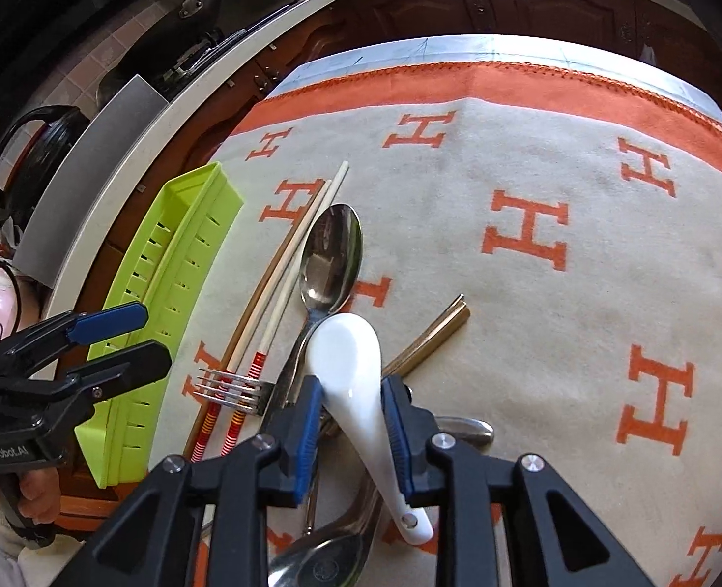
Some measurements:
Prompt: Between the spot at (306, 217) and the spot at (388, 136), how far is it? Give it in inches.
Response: 3.7

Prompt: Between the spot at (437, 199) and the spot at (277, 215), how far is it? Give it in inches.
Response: 4.9

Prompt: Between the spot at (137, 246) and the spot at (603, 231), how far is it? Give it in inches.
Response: 15.5

